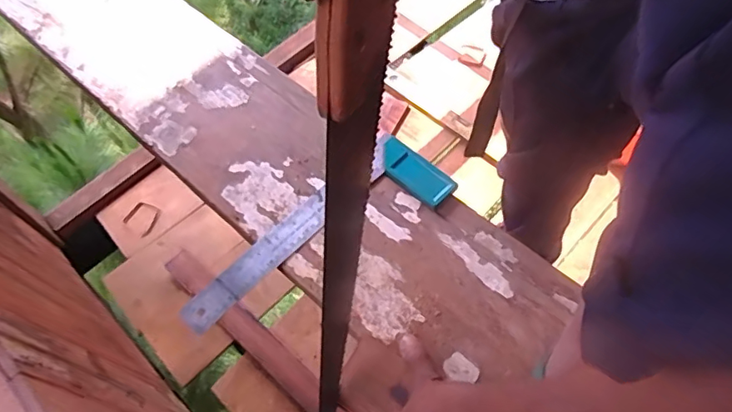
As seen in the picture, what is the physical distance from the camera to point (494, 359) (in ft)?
1.563

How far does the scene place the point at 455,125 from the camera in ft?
4.622

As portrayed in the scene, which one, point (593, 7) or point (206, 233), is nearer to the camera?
point (593, 7)

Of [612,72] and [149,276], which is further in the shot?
[149,276]

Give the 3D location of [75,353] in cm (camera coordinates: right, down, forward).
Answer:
(-41.9, 21.3, 75.2)

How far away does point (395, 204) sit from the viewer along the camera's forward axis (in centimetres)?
57.5

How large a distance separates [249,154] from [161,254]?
2.640 ft

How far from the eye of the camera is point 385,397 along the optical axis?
46.3 cm

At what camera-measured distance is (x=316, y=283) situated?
534 millimetres

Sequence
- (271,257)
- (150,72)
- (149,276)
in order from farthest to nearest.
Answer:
(149,276)
(150,72)
(271,257)

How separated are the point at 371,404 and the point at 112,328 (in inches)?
35.77

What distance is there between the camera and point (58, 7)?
77.1 centimetres

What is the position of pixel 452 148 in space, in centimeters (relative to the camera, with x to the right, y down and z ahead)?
(23.1, -15.0, 140.7)

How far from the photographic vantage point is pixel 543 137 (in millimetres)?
616

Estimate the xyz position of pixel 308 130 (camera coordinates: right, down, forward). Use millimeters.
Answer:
(-69, -90, 640)

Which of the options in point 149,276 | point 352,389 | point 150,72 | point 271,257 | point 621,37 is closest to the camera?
point 621,37

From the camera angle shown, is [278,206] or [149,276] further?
[149,276]

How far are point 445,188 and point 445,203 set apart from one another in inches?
0.70

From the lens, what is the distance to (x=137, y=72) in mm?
699

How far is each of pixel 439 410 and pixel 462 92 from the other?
4.216 ft

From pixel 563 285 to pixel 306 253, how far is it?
262 mm

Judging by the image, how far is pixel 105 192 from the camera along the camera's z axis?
4.570ft
